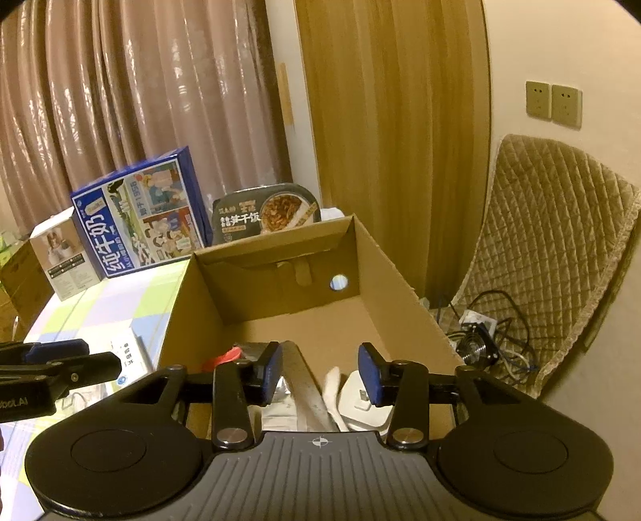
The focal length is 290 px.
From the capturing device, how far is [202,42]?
0.996 metres

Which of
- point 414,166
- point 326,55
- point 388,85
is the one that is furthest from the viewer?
point 414,166

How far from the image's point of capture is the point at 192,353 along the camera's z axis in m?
0.275

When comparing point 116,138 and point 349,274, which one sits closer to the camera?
point 349,274

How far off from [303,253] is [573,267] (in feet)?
1.715

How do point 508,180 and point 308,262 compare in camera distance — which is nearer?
point 308,262

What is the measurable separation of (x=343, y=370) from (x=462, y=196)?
26.36 inches

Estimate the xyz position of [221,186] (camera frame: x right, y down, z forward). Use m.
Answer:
(-0.494, -0.460, 1.413)

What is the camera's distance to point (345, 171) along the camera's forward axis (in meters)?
0.670

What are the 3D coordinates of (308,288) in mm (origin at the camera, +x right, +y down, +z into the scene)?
(-15, 15, 409)

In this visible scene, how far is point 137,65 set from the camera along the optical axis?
957mm

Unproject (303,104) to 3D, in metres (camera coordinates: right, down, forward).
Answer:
(-0.039, -0.419, 0.643)

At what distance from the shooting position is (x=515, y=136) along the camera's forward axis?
543 millimetres

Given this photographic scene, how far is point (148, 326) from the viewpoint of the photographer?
17.33 inches

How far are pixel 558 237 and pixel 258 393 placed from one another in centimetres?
64.4

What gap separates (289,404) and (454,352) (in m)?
0.146

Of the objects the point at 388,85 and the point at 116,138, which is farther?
the point at 116,138

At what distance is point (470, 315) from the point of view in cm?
68.4

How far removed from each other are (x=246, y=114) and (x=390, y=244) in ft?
3.081

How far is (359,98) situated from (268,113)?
0.827 metres

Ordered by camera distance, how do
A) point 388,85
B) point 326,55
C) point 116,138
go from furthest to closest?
point 116,138 → point 388,85 → point 326,55

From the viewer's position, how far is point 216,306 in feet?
1.304

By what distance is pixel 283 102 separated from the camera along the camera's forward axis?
0.887 m
